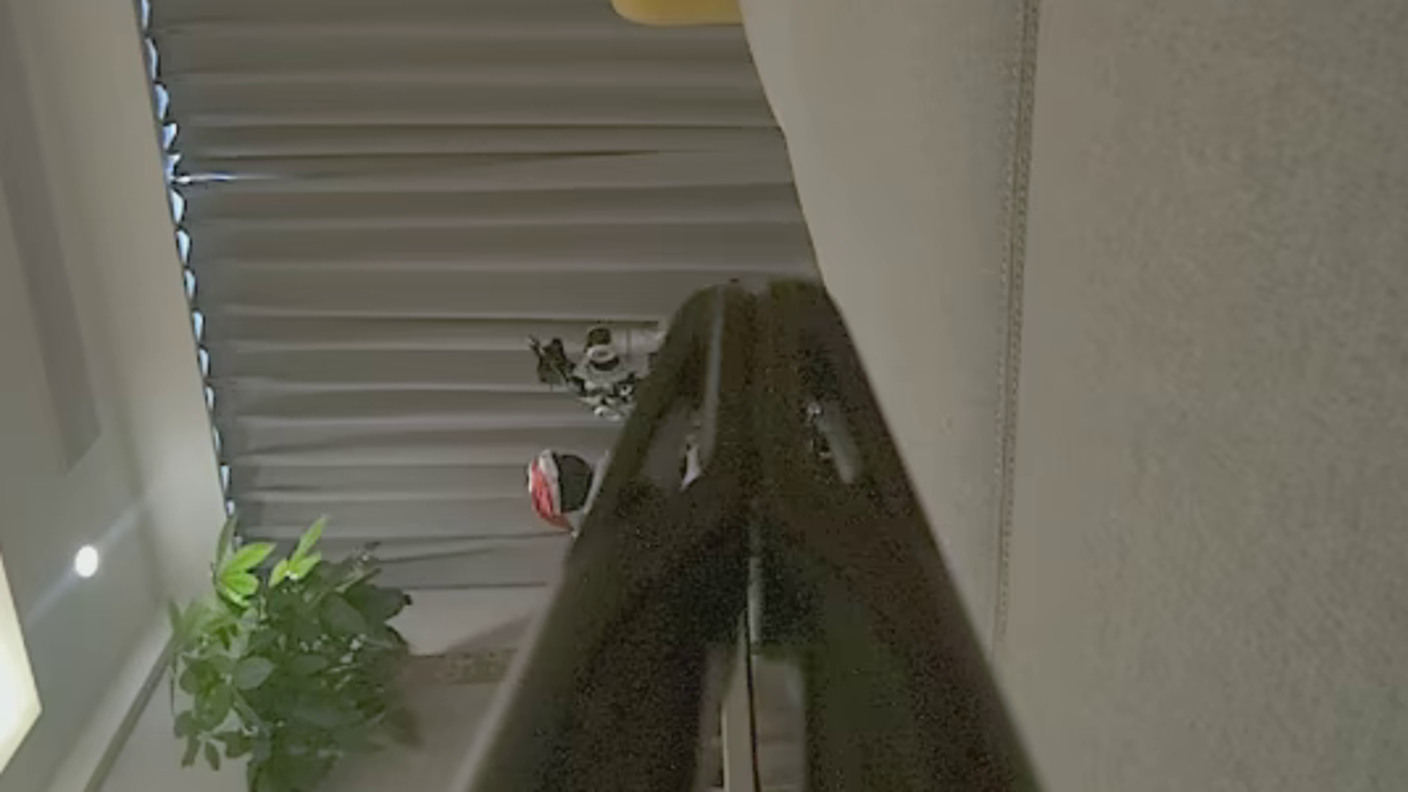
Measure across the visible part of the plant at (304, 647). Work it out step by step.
Actual size ≈ 70.7 cm
Edges: (182, 752), (378, 585)
Size in pixels = √((378 - 182)² + (752 - 585)²) = 257 px
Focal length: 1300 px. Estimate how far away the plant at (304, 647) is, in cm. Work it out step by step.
Depth = focal length × actual size / size in pixels = 1300 × 70.7 / 257 = 357.6 cm
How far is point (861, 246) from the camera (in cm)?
91.4
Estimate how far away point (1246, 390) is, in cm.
25.6
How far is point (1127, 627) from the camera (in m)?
0.33
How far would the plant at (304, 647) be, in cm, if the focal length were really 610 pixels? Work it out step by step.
Depth = focal length × actual size / size in pixels = 610 × 70.7 / 257 = 167.8 cm
